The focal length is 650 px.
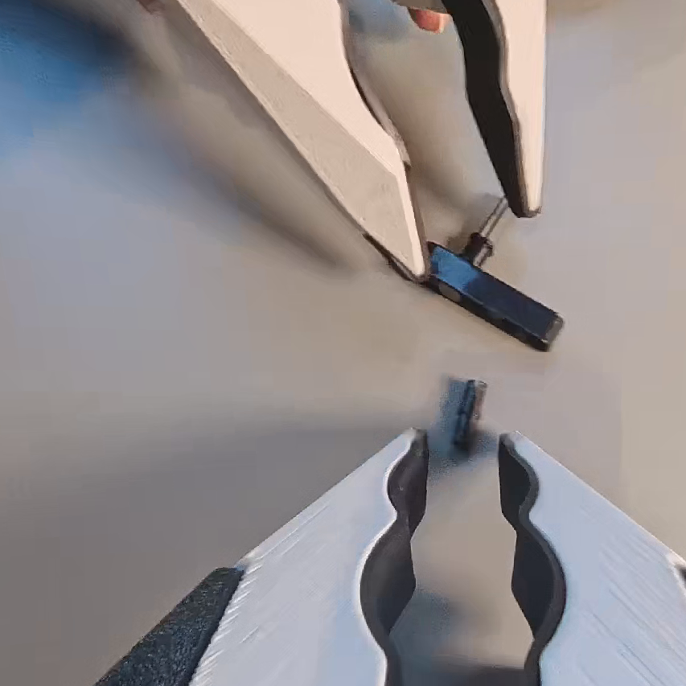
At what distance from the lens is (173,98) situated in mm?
199

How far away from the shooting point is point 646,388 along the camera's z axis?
152 millimetres

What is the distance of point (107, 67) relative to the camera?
20.5 cm

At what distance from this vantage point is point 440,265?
0.164m

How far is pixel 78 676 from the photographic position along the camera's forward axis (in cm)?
14.7

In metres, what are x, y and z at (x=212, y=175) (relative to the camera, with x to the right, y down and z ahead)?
(-0.030, -0.038, 0.189)

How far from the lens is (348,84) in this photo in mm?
133

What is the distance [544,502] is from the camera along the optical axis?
0.102 m

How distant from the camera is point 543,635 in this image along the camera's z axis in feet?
0.272

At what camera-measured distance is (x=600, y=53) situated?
18.8cm
